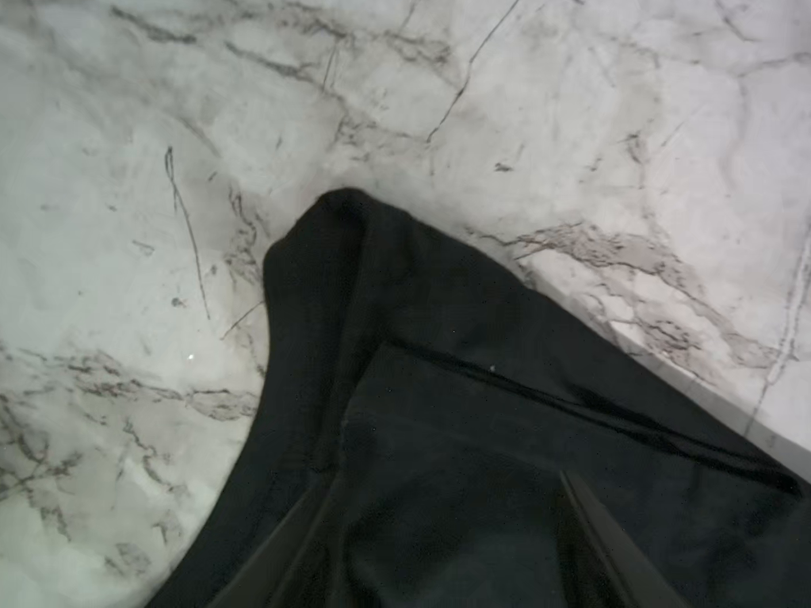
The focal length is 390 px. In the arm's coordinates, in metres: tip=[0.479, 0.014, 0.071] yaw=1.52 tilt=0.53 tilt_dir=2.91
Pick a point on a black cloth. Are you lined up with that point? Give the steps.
Black cloth: at (440, 390)
Where the gripper would land: (428, 416)
Offset right in the image ~ 0.006 m
Offset up in the image ~ 0.008 m
Image right, in the arm's axes = (cos(yaw), sin(yaw)) = (cos(1.52), sin(1.52)) = (0.051, 0.999)
Image up, in the arm's axes = (-sin(yaw), cos(yaw)) = (-0.999, 0.051)
Move = offset right * image right + offset up * image up = 0.006 * (0.051, 0.999) + 0.008 * (-0.999, 0.051) = (-0.008, 0.006) m
Goal = tip + move = (0.479, 0.014) + (-0.008, 0.006) = (0.471, 0.020) m
Distance to move = sqrt((-0.008)**2 + 0.006**2) = 0.010 m
Lined up (within 0.02 m)? 0.010 < 0.02, so yes
